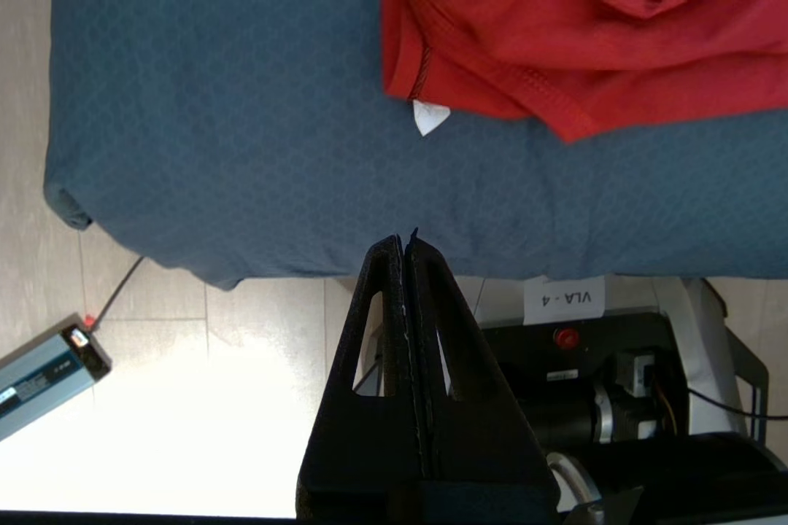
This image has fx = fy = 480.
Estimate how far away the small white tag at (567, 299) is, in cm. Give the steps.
Actual span ≈ 10.0 cm
Edge pixels: (524, 301), (605, 299)
Span in pixels = √((605 - 524)² + (301 - 299)²) = 81 px
Depth = focal length × actual span / span in pixels = 480 × 10.0 / 81 = 59.3 cm
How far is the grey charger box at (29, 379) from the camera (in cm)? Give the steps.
Actual span ≈ 11.9 cm
Edge pixels: (13, 353), (49, 410)
Span in pixels = √((49 - 13)² + (410 - 353)²) = 67 px
Depth = focal length × actual span / span in pixels = 480 × 11.9 / 67 = 85.3 cm
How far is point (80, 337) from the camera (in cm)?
80.1
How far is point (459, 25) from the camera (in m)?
0.17
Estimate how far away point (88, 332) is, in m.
0.80
